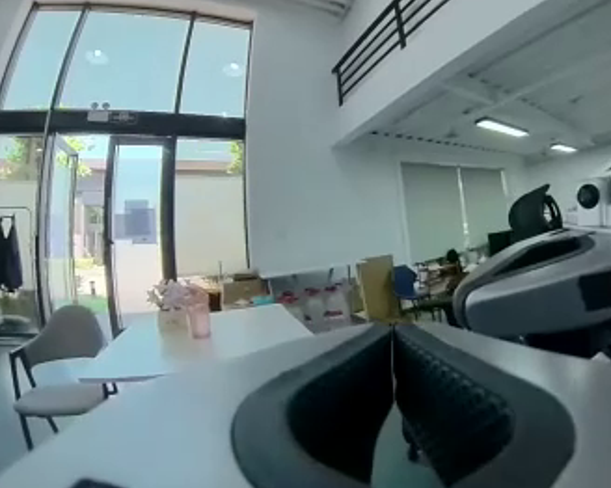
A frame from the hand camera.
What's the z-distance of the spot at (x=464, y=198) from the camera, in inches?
196.9 inches

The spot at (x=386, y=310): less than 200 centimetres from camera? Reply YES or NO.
NO

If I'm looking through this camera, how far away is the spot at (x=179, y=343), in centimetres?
101.6 centimetres

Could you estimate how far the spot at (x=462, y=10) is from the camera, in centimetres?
149.6 centimetres

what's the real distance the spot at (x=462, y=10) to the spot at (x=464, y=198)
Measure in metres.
4.185 metres

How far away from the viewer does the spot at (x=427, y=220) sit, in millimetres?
4674 millimetres

